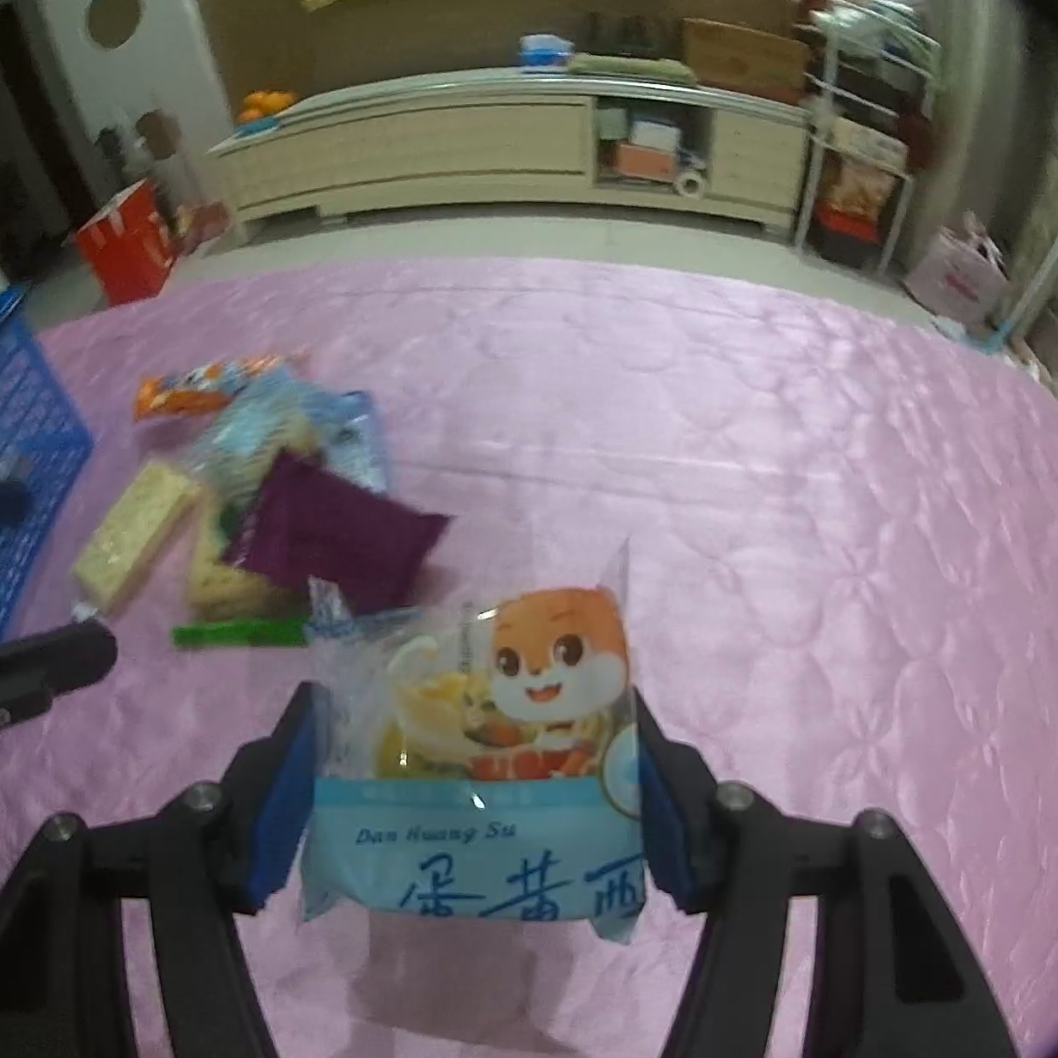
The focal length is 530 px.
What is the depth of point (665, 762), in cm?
8.6
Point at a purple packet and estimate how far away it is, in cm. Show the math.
Pixel: (310, 525)
Endpoints: (254, 507), (417, 573)
Apparent size = √((417 − 254)² + (573 − 507)²) = 176 px
Physical size ≈ 6.8 cm
Depth = focal length × physical size ÷ apparent size = 530 × 6.8 ÷ 176 = 20.5 cm
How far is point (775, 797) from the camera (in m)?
0.148
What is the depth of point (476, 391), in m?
0.262
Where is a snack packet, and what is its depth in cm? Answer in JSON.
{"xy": [477, 777], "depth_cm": 9.2}
